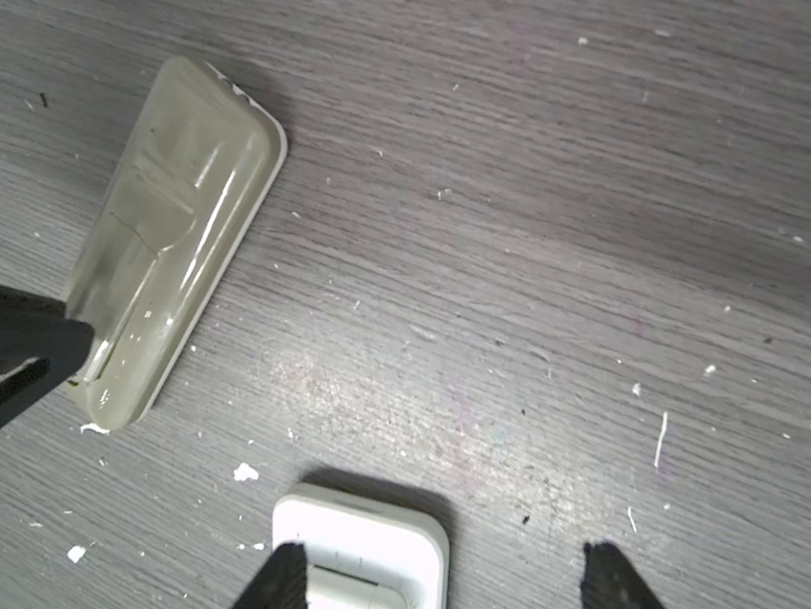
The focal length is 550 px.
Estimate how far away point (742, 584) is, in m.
0.165
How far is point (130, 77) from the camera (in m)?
0.208
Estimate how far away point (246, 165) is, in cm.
18.1
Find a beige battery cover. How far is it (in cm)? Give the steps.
Pixel: (208, 146)
Opposite edges: (90, 414), (234, 85)
Apparent size = √((234 - 90)² + (414 - 85)²) = 359 px
Real size ≈ 12.9 cm
Depth = focal length × real size / apparent size = 550 × 12.9 / 359 = 19.8 cm
